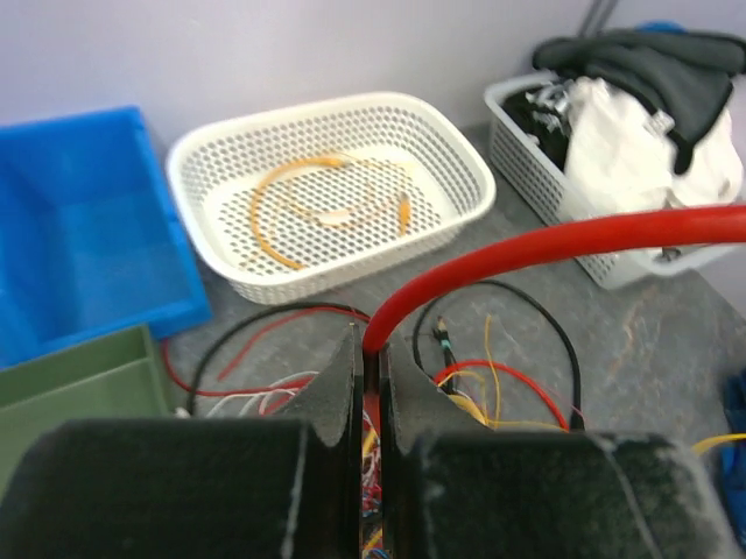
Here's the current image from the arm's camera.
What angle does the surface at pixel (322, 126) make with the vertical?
11°
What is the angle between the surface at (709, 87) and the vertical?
62°
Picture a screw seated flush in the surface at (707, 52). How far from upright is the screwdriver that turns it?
73°
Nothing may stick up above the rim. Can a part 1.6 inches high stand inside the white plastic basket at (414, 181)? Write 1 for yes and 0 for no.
1
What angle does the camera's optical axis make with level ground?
55°
